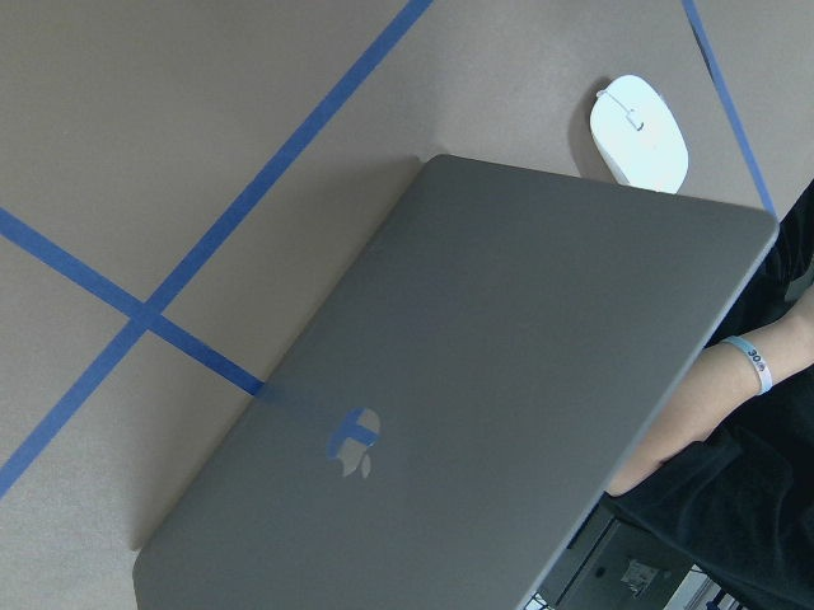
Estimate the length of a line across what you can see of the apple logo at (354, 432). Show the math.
Real size ≈ 3.2 cm
Opposite edges: (344, 476), (361, 408)
Size in pixels = √((361 - 344)² + (476 - 408)²) = 70 px
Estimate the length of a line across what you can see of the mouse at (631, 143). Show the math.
Real size ≈ 6.0 cm
Opposite edges: (604, 160), (674, 119)
Size in pixels = √((674 - 604)² + (160 - 119)²) = 81 px
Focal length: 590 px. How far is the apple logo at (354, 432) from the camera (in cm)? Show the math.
Distance from the camera = focal length · real size / size in pixels = 590 · 3.2 / 70 = 27.0 cm
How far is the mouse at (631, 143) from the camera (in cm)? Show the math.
Distance from the camera = focal length · real size / size in pixels = 590 · 6.0 / 81 = 43.7 cm
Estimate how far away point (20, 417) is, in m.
0.293
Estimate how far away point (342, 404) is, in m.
0.290
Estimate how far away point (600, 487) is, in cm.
18.3
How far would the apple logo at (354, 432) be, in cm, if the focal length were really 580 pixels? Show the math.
Distance from the camera = focal length · real size / size in pixels = 580 · 3.2 / 70 = 26.5 cm
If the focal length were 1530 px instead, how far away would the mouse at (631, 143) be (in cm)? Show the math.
Distance from the camera = focal length · real size / size in pixels = 1530 · 6.0 / 81 = 113.3 cm
